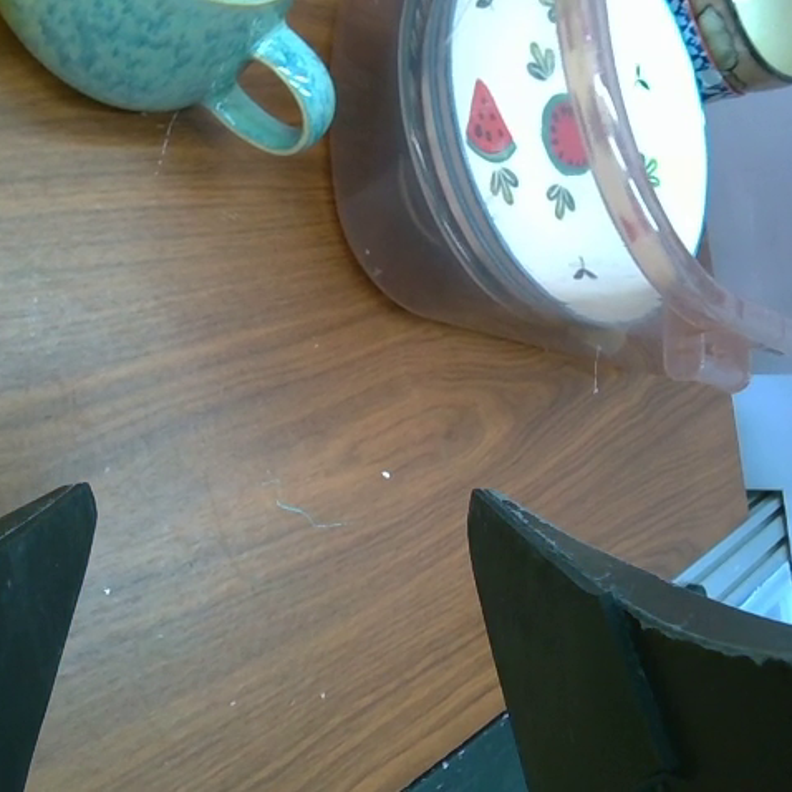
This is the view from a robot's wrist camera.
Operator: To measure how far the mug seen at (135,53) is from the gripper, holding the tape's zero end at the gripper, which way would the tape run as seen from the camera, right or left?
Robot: Left.
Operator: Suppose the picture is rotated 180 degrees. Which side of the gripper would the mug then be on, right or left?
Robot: Right.
